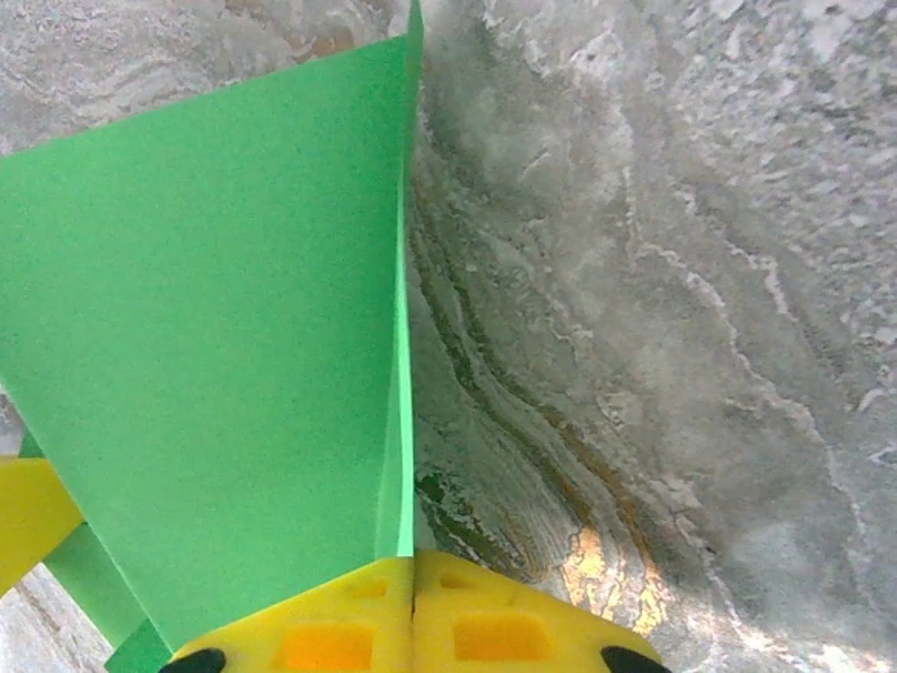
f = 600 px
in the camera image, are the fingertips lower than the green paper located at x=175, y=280 Yes.
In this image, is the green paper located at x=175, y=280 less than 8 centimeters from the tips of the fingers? Yes.
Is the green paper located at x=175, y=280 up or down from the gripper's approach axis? Up.
